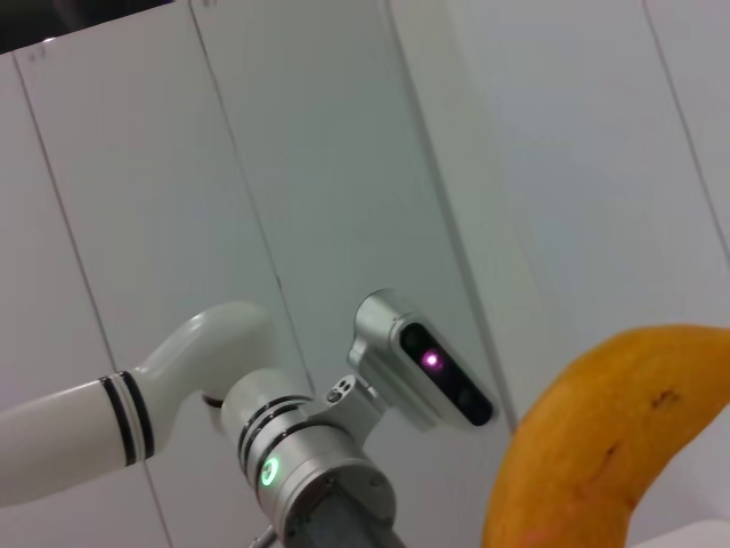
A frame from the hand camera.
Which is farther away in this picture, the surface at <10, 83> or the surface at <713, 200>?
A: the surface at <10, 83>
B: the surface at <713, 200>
A
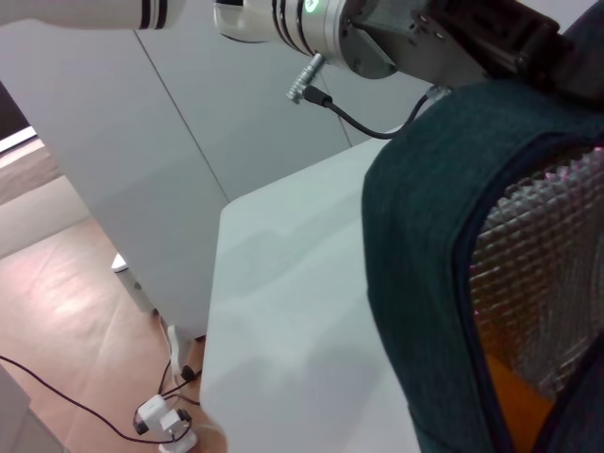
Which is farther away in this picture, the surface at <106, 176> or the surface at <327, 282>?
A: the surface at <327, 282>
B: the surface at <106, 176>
B
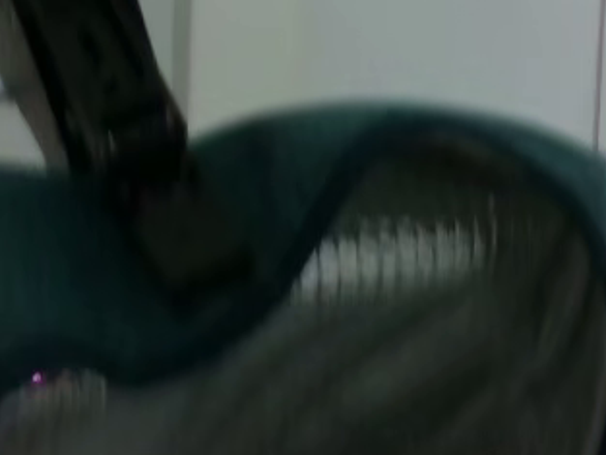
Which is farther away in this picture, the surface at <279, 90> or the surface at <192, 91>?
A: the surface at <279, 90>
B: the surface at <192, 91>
B
